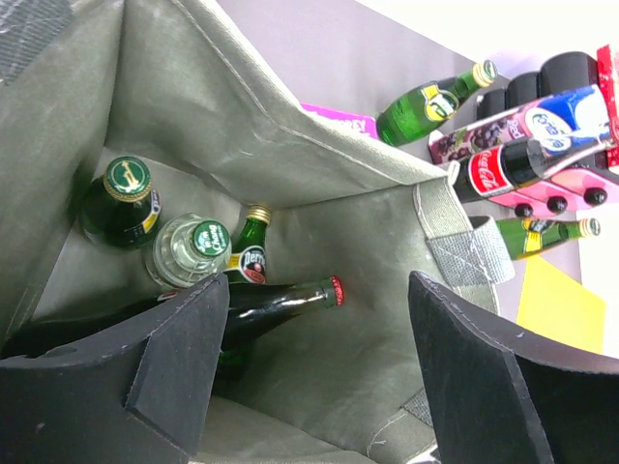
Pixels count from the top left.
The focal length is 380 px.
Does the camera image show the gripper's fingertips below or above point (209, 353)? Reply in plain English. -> In the camera image, the gripper's fingertips are above point (209, 353).
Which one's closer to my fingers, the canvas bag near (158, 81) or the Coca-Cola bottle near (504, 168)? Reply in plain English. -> The canvas bag is nearer.
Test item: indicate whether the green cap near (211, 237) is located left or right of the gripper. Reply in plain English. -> I'd say left.
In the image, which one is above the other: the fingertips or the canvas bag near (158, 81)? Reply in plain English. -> In the image, the canvas bag near (158, 81) is above the fingertips.
